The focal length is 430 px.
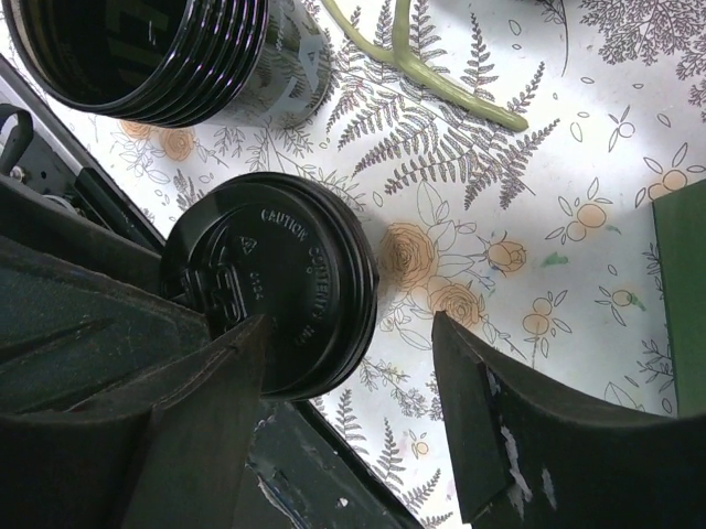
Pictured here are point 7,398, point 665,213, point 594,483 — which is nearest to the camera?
point 594,483

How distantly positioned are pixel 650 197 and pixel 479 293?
0.300 ft

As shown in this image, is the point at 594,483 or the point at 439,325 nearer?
the point at 594,483

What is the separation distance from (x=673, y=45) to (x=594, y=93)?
0.034 m

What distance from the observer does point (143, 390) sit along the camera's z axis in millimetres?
83

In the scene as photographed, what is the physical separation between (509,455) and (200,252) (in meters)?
0.127

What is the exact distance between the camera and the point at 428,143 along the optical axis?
234 millimetres

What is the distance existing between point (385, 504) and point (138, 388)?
0.244m

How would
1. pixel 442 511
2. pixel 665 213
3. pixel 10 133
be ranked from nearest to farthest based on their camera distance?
pixel 665 213 → pixel 442 511 → pixel 10 133

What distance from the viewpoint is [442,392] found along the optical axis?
13.4cm

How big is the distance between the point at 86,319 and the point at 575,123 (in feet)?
0.720

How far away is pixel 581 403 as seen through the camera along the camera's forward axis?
0.246 ft

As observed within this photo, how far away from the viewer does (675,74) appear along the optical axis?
19.0cm

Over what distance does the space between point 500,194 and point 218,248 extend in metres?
0.144

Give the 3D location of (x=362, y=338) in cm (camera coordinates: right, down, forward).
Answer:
(0.3, 2.4, 15.2)

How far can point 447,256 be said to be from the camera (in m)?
0.239

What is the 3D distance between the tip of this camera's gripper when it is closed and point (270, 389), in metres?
0.039

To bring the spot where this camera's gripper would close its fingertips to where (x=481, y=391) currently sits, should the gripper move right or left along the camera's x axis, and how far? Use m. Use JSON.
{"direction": "right", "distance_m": 0.029}

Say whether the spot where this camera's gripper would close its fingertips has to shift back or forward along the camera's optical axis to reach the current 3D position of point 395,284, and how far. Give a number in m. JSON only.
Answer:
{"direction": "forward", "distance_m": 0.103}

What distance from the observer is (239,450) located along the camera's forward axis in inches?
4.55

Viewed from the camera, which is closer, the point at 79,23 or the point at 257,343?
the point at 257,343

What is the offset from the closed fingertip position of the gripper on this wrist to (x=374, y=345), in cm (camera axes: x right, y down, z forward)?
(1.4, 2.7, 11.4)

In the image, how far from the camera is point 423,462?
0.861 feet

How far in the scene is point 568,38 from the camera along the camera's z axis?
0.203m

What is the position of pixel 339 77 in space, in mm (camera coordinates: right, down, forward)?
(-8, -110, 247)

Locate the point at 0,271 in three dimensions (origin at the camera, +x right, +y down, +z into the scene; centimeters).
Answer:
(-9.3, 0.1, 11.3)

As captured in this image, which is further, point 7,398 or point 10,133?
point 10,133
